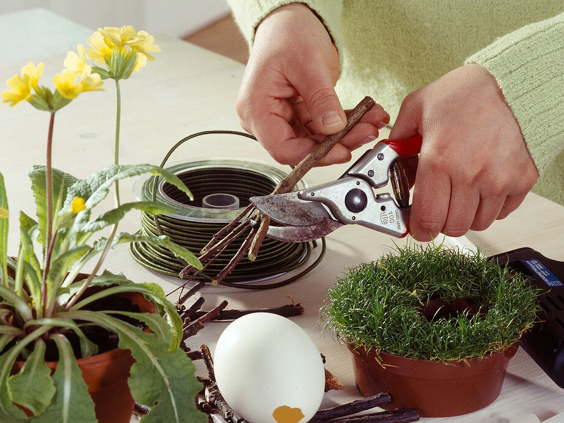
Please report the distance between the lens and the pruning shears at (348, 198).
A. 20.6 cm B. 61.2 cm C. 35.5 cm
B

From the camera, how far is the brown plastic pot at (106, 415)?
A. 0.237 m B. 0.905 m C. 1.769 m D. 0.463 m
D

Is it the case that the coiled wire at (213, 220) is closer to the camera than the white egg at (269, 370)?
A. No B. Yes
A

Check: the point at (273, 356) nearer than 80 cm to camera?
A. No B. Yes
B

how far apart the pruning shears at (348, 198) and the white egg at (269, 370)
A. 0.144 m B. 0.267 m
A

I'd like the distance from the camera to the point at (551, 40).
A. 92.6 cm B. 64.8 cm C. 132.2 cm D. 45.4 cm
B

